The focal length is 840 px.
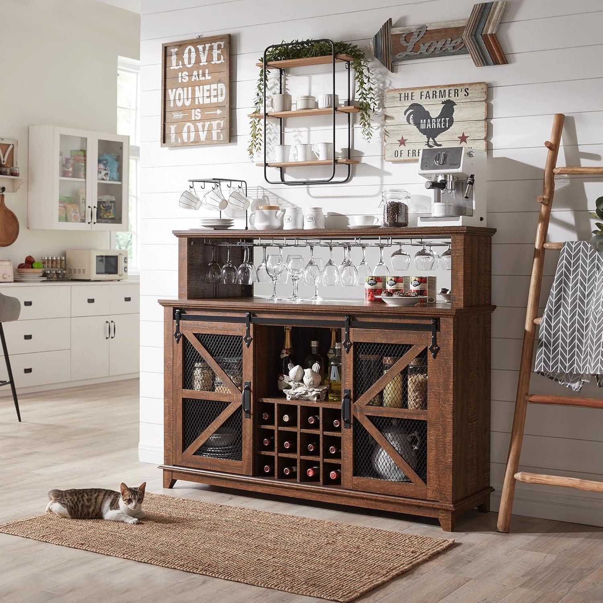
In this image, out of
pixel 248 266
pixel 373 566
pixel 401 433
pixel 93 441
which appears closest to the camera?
pixel 373 566

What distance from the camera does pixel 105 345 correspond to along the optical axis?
757 cm

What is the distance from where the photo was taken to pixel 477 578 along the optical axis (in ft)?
9.62

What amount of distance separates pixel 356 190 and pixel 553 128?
3.30 feet

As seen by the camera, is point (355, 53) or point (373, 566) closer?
point (373, 566)

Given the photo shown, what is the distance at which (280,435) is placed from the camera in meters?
3.90

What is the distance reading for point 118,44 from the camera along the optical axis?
26.6ft

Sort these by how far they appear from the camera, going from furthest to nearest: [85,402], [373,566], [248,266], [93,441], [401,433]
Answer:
[85,402]
[93,441]
[248,266]
[401,433]
[373,566]

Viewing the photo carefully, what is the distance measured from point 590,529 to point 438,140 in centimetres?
186

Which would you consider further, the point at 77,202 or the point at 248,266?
the point at 77,202

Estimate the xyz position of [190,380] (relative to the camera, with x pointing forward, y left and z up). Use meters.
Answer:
(4.14, 0.54, -0.39)

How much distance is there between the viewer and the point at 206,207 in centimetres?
437

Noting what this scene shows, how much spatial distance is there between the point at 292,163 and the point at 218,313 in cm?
85

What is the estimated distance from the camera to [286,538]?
335 centimetres

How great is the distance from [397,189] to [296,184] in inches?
22.1

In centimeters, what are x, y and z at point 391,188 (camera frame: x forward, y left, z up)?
(407, -43, 54)

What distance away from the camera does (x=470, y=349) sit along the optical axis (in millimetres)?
3645

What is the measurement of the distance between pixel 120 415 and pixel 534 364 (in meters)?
3.31

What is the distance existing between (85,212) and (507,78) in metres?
4.62

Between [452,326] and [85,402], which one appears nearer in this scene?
[452,326]

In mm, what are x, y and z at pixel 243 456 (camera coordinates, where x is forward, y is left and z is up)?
(3979, 276, -730)

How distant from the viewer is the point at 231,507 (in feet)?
12.5

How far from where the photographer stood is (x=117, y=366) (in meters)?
7.71
